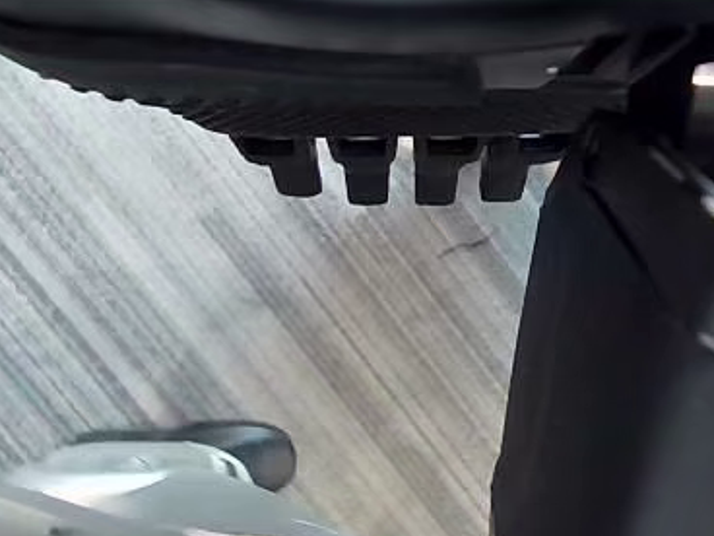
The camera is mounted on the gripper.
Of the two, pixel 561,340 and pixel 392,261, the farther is pixel 392,261.
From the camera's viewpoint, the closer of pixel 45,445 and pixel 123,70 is pixel 123,70.
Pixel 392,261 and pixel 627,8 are 53 cm apart.
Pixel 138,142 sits 53 cm from the camera.
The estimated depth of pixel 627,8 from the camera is 5 cm.
